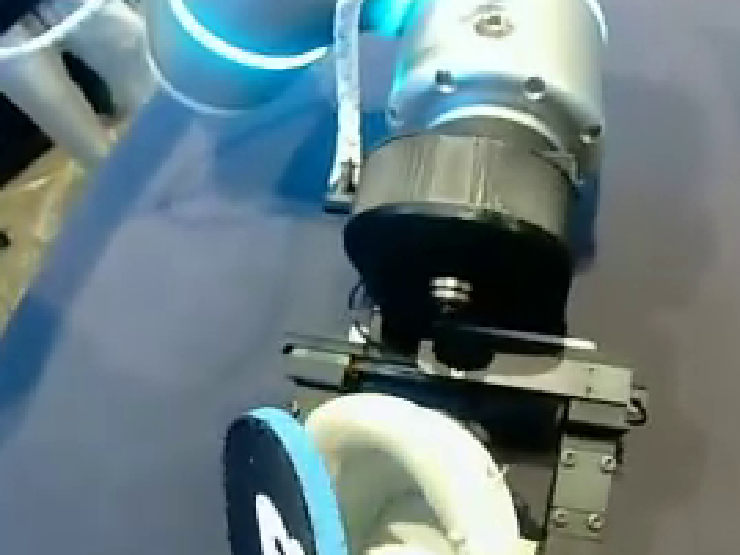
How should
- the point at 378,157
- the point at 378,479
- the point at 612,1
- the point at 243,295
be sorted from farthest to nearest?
the point at 612,1 > the point at 243,295 > the point at 378,157 > the point at 378,479

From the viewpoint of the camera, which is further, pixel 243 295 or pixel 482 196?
pixel 243 295

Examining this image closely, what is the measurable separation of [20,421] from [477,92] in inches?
12.71

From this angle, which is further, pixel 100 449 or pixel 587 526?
pixel 100 449

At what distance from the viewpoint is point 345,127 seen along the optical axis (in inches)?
9.97

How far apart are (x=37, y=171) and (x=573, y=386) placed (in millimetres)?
2502

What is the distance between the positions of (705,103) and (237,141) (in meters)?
0.343

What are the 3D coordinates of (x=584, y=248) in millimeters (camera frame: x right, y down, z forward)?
(113, -18, 292)

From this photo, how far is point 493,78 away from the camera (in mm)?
208

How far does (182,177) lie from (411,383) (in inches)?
11.31

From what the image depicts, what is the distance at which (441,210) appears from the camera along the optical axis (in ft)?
0.469

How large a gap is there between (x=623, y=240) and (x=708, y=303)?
5.8 centimetres

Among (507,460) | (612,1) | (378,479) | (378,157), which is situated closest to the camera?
(378,479)

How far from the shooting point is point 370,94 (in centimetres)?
42.1

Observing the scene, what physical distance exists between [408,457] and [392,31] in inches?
9.06

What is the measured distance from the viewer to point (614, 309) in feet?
0.871

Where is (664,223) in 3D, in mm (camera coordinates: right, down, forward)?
(162, -35, 290)

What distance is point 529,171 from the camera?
0.148m

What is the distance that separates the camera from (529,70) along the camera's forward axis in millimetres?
205

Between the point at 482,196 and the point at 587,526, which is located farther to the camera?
the point at 587,526

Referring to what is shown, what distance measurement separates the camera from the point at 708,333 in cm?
24.5

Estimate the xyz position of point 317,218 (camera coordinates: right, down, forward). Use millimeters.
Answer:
(-31, -36, 351)

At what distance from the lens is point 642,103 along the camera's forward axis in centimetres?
35.6
